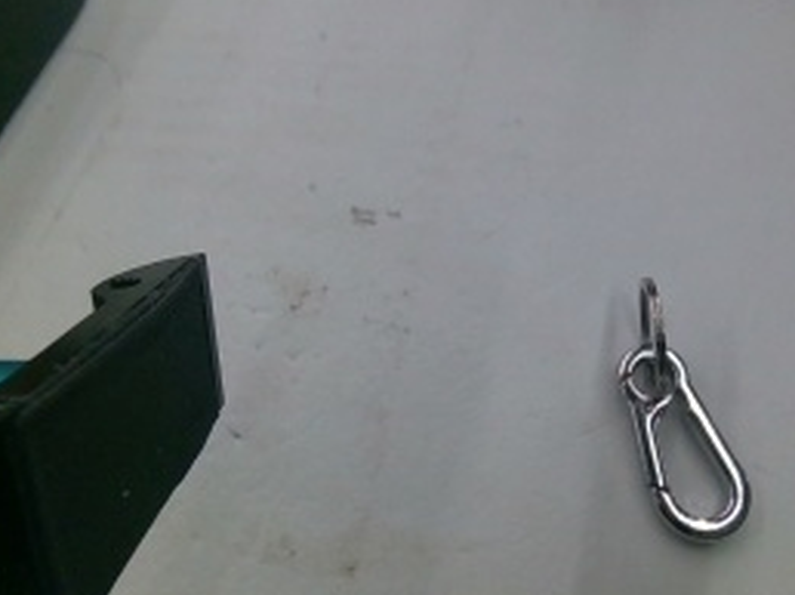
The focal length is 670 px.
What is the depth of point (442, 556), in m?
0.16
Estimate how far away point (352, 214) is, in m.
0.21
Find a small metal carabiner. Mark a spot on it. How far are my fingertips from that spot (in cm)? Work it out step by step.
Where the fingertips would meet: pixel (522, 291), depth ~ 11.4 cm
Small metal carabiner: pixel (670, 389), depth ~ 17.6 cm
Forward = object depth - fingertip depth = 17.6 - 11.4 = 6.2 cm
Right of the fingertips ~ 4.4 cm
Down from the fingertips ~ 3.0 cm
Straight-line distance = sqrt(forward**2 + right**2 + down**2) = sqrt(6.2**2 + 4.4**2 + 3.0**2) = 8.2 cm
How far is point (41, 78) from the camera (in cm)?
24.9
